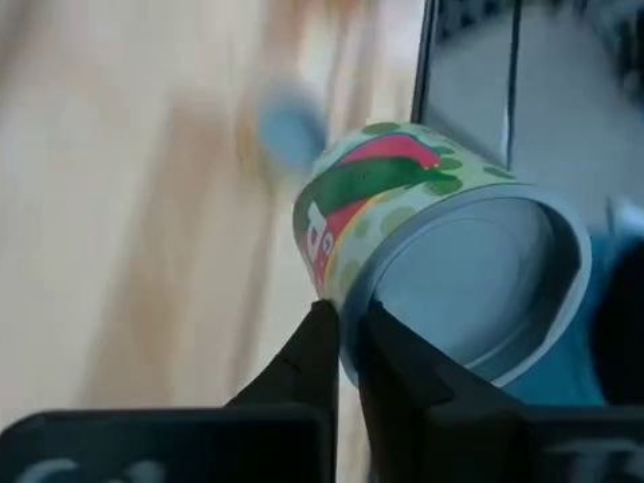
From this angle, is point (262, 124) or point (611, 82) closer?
point (262, 124)

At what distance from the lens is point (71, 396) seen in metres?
0.24

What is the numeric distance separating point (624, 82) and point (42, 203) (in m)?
3.86

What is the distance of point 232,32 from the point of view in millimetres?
341

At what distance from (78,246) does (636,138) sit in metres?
3.65

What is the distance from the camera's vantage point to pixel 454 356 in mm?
128

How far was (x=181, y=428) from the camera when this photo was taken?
0.04 meters

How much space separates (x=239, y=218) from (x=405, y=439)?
10.67 inches

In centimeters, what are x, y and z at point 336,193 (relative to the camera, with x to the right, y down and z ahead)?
(0.4, -1.3, 11.8)

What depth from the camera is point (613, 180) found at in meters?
2.83

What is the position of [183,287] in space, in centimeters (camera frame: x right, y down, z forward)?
(-9.4, 3.1, 28.8)

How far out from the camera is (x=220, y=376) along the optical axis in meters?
0.29

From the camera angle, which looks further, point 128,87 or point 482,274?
point 128,87

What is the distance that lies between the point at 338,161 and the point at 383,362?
6.8 centimetres

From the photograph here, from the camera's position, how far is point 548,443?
36 millimetres

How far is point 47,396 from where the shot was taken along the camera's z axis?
23.2 cm

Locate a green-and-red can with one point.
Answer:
[411,242]

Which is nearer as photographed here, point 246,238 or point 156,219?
point 156,219
